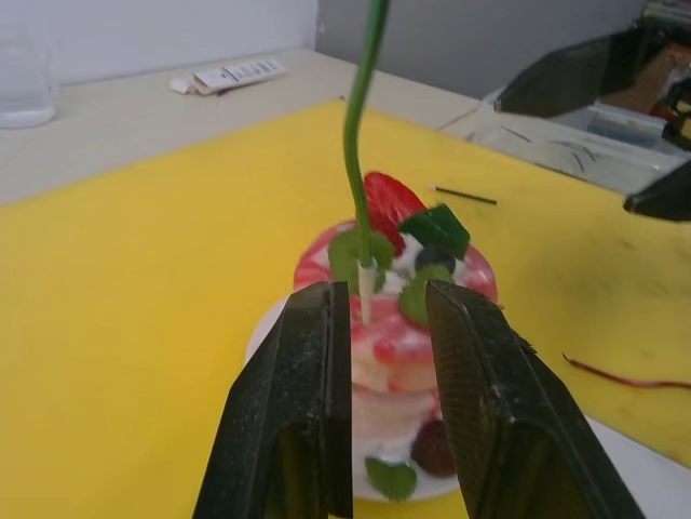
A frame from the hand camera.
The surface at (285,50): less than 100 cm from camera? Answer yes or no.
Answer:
yes
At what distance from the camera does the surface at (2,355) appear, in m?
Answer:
about 0.194 m
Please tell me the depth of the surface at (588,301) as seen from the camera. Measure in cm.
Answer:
about 27.1 cm
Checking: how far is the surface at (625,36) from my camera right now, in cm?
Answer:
about 17.5 cm
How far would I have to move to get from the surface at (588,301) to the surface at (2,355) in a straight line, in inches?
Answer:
about 12.7 in
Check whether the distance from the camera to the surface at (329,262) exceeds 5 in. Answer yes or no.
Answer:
yes
